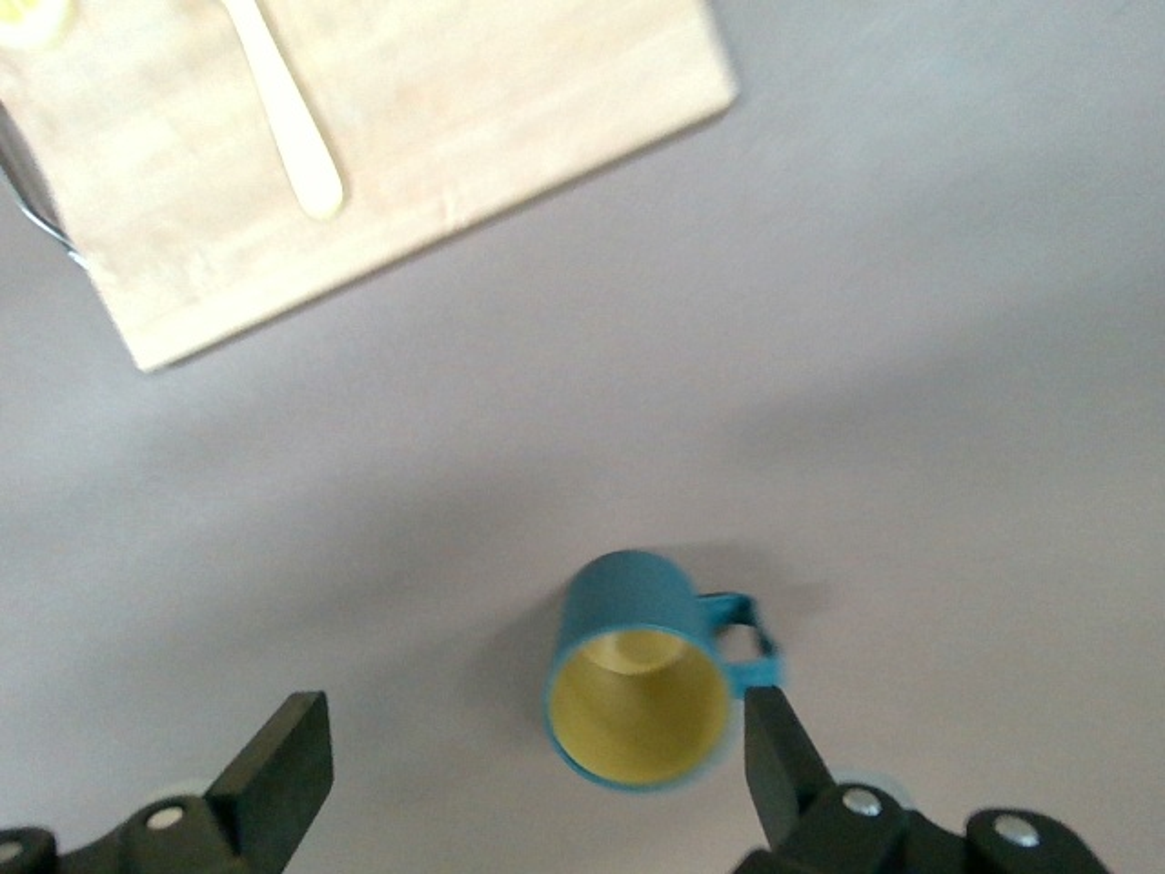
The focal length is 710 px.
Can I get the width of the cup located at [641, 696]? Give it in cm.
I'd say 8.4 cm.
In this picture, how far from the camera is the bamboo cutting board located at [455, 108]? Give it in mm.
About 326 mm from the camera.
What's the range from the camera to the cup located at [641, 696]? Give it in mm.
Somewhere near 363 mm.
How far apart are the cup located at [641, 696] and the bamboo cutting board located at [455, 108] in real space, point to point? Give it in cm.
My estimate is 30.2 cm.
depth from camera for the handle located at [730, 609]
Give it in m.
It's 0.371 m away.
